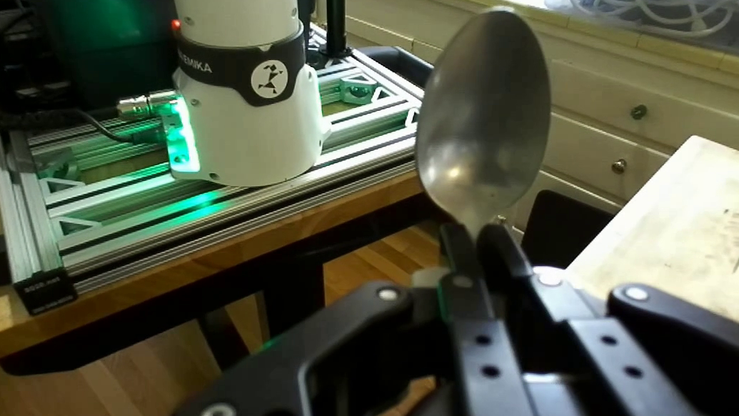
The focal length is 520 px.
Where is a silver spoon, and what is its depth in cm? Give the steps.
Pixel: (485, 106)
Edge pixels: (421, 107), (547, 137)
Apparent size = √((547 − 421)² + (137 − 107)²) = 130 px
Physical size ≈ 4.2 cm
Distance = focal length × physical size ÷ apparent size = 520 × 4.2 ÷ 130 = 16.8 cm
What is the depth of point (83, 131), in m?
0.609
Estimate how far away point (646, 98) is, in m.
1.085
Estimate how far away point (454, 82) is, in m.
0.165
